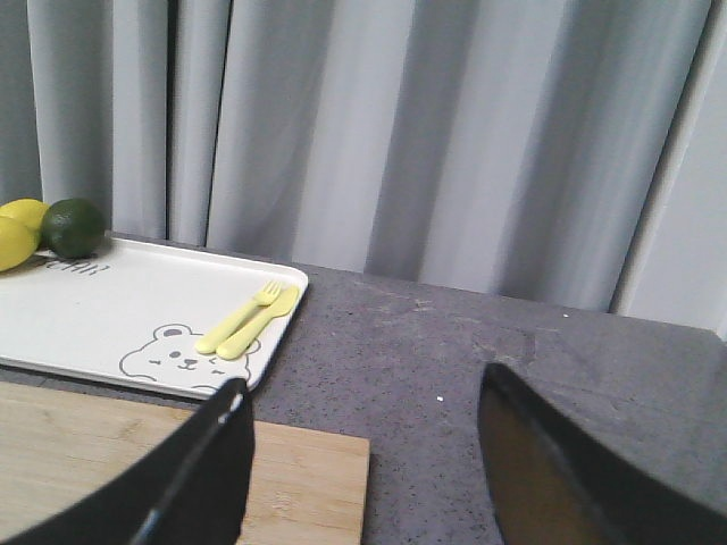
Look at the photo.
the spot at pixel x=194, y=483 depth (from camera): 77 millimetres
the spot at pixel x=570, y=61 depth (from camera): 639 millimetres
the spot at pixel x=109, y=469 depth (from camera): 368 millimetres
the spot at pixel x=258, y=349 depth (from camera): 539 millimetres
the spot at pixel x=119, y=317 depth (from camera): 562 millimetres
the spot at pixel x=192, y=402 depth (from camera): 464 millimetres
